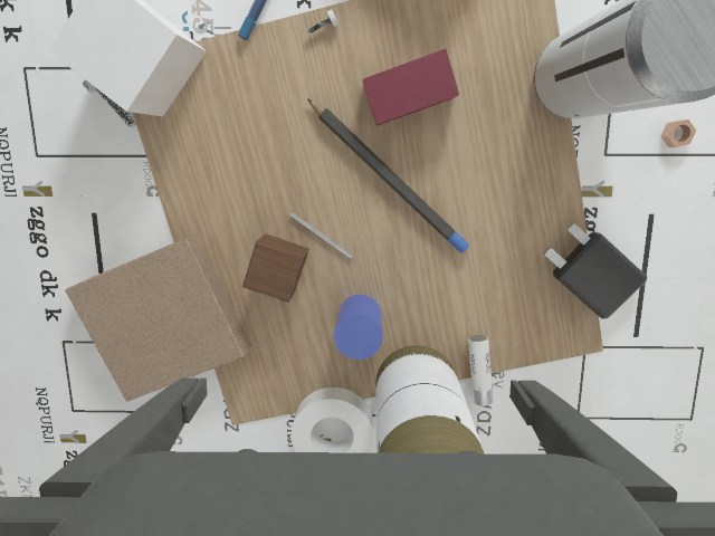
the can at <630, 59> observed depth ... 21.1 centimeters.
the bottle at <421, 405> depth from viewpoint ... 29.2 centimeters.
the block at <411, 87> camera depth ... 31.5 centimeters.
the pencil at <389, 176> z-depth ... 34.5 centimeters.
